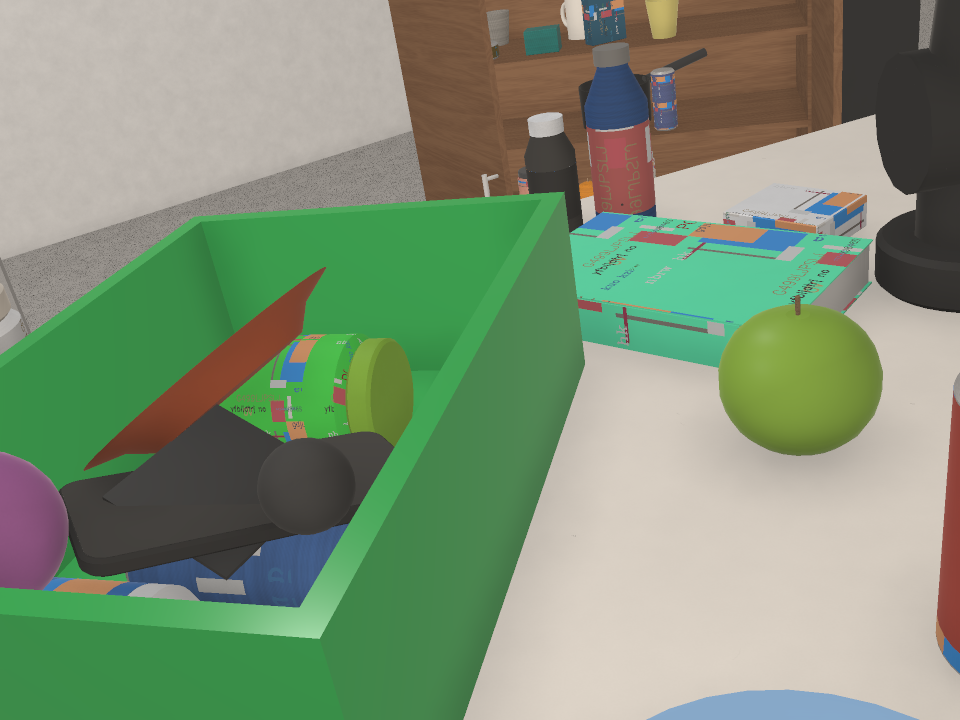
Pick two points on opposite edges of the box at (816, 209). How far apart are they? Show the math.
Actual size ≈ 9.7 cm
Endpoints: (740, 202), (866, 215)
Size in the image = √((866 − 740)² + (215 − 202)²) = 127 px
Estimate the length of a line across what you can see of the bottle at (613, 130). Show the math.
Actual size ≈ 5.2 cm
Endpoints: (587, 133), (649, 128)
Size in the image = √((649 − 587)² + (133 − 128)²) = 62 px
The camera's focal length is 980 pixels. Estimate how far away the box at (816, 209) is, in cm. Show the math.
Depth = focal length × actual size ÷ size in the image = 980 × 9.7 ÷ 127 = 74.9 cm
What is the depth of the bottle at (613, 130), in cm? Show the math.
Depth = focal length × actual size ÷ size in the image = 980 × 5.2 ÷ 62 = 82.2 cm
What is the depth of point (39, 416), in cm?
51.7
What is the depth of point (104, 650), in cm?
30.8
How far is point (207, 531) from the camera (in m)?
0.40
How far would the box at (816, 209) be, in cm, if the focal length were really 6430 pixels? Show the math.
Depth = focal length × actual size ÷ size in the image = 6430 × 9.7 ÷ 127 = 491.1 cm
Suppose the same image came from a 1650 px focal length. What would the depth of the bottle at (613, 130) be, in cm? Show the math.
Depth = focal length × actual size ÷ size in the image = 1650 × 5.2 ÷ 62 = 138.4 cm
